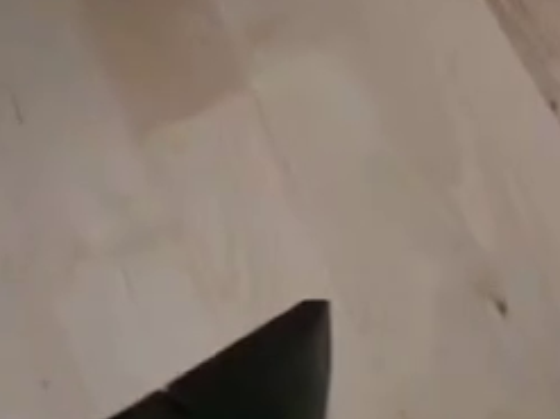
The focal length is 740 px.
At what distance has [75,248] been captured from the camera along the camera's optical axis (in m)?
0.274

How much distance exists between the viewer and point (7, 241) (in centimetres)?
28.0

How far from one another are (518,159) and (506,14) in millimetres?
58

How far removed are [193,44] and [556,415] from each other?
0.187 m

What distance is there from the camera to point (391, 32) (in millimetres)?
272

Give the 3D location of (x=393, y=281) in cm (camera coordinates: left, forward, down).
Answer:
(-3.9, 24.6, 2.5)

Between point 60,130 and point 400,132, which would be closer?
point 400,132

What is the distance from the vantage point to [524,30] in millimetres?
261

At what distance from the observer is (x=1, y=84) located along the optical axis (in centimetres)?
29.9

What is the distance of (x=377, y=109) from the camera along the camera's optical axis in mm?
264

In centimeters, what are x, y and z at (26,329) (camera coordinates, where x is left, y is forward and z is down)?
(8.5, 26.9, 4.1)

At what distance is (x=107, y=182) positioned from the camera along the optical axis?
0.913 feet

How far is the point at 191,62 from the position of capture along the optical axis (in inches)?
11.23

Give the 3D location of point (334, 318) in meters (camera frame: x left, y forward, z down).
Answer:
(-0.019, 0.247, 0.036)

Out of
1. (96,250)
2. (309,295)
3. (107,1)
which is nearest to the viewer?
(309,295)

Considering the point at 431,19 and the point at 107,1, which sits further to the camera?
the point at 107,1

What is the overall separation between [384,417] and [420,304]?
0.126 ft

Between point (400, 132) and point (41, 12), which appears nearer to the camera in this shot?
point (400, 132)

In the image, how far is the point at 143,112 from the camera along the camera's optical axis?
28.3 centimetres

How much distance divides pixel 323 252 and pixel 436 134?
0.058 metres

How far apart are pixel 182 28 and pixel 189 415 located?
238 millimetres

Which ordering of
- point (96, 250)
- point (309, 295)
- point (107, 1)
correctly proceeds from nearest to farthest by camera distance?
point (309, 295)
point (96, 250)
point (107, 1)

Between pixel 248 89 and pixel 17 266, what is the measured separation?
10.3 centimetres
